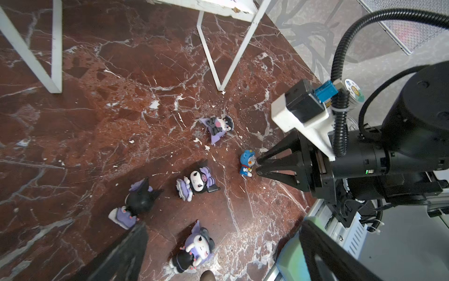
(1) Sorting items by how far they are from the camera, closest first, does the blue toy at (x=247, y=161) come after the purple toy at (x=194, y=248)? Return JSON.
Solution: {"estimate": "yes"}
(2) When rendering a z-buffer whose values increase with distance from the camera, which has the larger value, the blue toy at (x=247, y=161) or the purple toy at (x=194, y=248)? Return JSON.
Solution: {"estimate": "the blue toy"}
